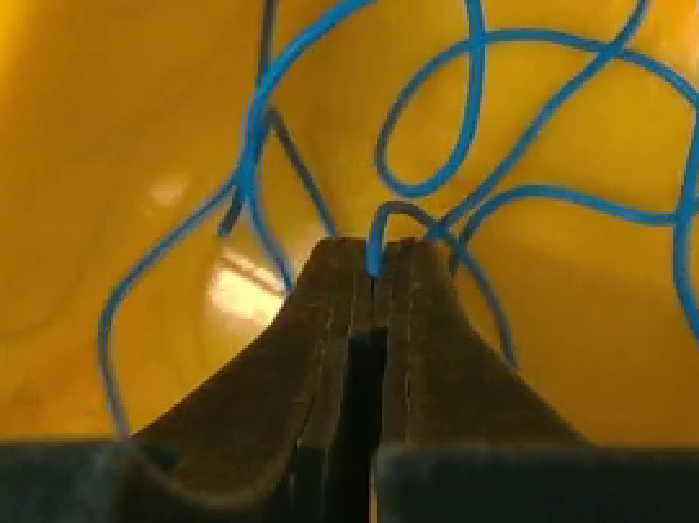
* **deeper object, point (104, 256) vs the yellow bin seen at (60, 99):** Point (104, 256).
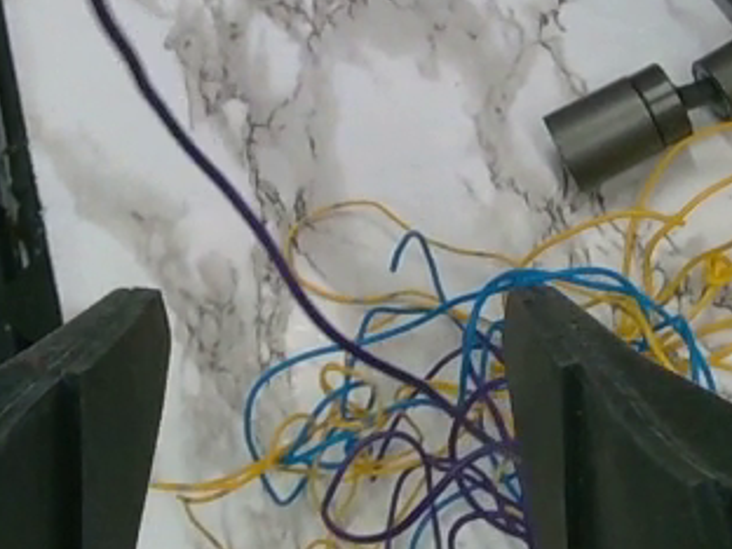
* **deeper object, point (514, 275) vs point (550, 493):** Point (514, 275).
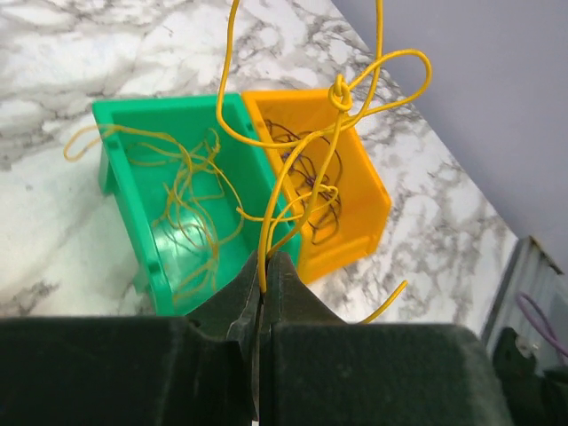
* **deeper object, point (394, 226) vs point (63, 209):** Point (394, 226).
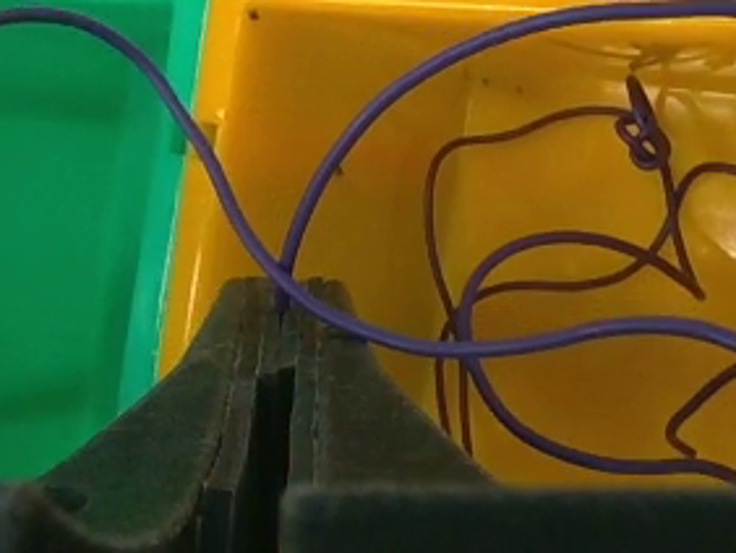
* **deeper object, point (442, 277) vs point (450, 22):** Point (442, 277).
